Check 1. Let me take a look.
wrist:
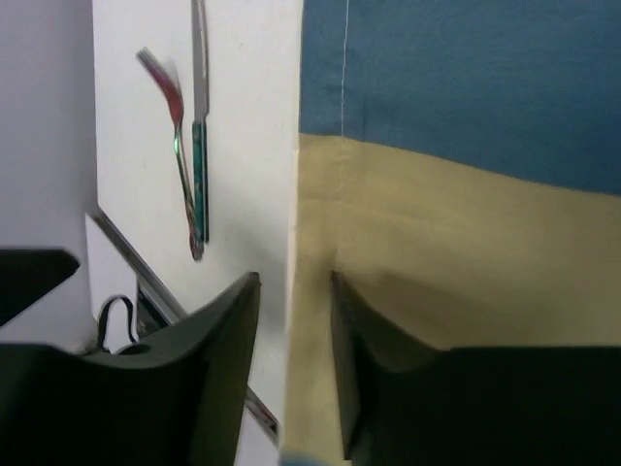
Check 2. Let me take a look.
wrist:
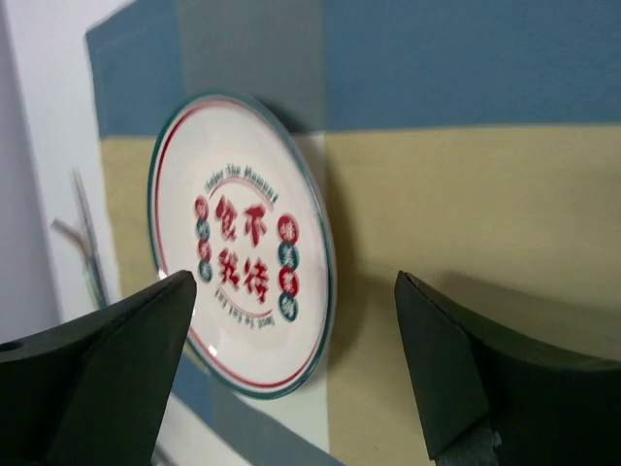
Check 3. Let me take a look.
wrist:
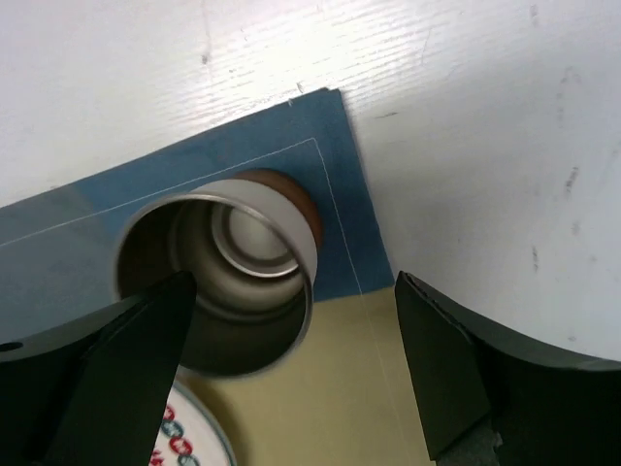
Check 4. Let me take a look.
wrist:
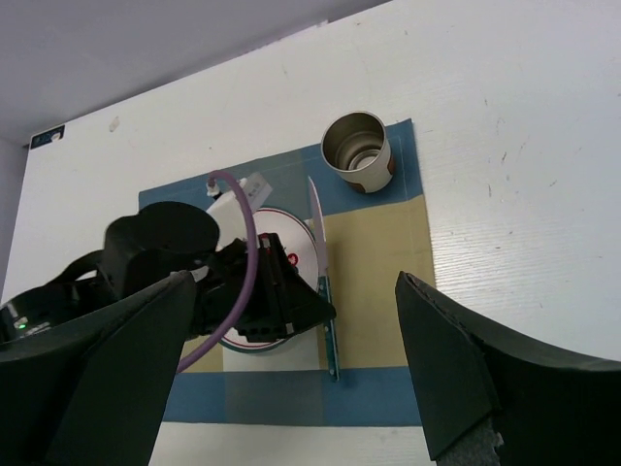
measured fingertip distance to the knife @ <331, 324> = 0.296 meters.
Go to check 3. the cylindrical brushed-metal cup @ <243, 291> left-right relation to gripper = Left.
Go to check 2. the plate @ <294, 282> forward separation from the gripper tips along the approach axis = 0.043 meters.
